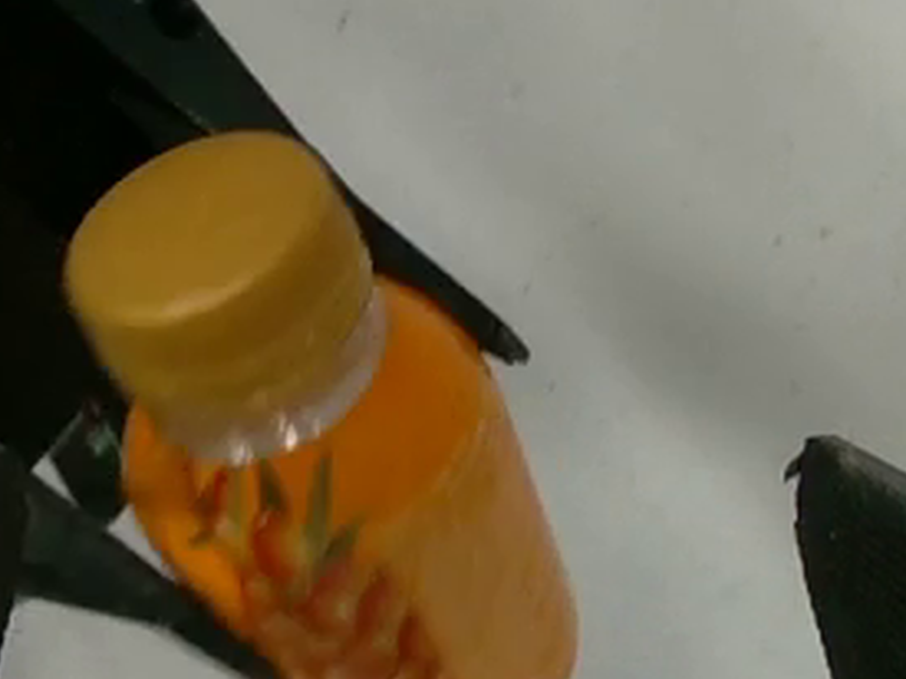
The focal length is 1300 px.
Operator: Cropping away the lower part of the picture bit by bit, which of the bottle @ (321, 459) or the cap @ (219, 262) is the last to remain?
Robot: the cap
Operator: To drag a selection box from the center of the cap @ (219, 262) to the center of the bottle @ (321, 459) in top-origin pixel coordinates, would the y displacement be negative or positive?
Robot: positive
